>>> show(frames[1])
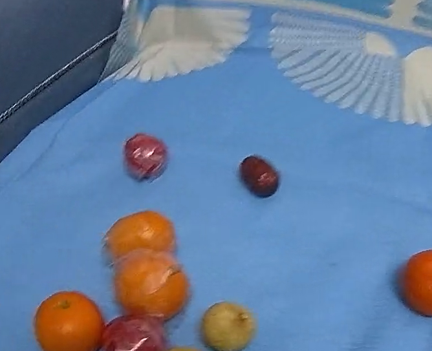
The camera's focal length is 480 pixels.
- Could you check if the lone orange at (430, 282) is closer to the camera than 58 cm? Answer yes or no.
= yes
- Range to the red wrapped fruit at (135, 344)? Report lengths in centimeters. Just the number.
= 22.0
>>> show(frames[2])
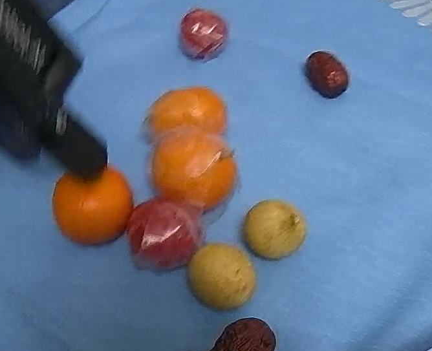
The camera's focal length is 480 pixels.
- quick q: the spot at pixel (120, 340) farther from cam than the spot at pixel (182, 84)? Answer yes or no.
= no
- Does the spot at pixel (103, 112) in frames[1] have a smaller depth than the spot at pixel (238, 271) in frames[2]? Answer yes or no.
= no
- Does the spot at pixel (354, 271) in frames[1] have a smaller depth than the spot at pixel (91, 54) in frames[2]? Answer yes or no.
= yes
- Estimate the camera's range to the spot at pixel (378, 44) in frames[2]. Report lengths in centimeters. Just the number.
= 33.2
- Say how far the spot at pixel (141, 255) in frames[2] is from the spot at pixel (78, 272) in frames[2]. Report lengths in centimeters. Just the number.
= 3.4
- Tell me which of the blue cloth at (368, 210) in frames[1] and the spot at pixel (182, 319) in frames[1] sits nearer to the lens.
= spot at pixel (182, 319) in frames[1]
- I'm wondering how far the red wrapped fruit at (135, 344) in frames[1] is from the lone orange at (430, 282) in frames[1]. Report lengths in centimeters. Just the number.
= 15.9
